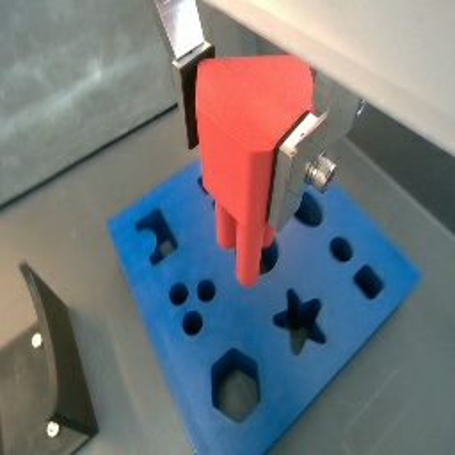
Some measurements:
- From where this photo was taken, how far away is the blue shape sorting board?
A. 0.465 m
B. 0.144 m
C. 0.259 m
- C. 0.259 m
